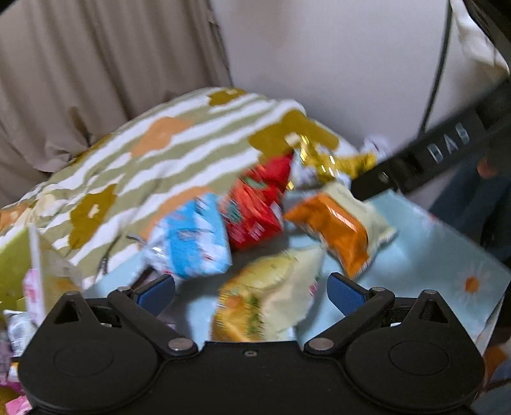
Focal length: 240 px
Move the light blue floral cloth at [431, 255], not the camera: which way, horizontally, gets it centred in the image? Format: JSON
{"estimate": "left"}
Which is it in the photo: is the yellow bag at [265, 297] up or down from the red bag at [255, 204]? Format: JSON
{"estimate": "down"}
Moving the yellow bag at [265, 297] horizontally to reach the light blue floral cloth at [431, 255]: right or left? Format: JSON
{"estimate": "right"}
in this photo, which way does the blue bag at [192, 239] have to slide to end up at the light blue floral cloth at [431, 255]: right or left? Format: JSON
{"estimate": "right"}
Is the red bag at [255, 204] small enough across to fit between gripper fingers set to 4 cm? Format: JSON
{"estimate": false}
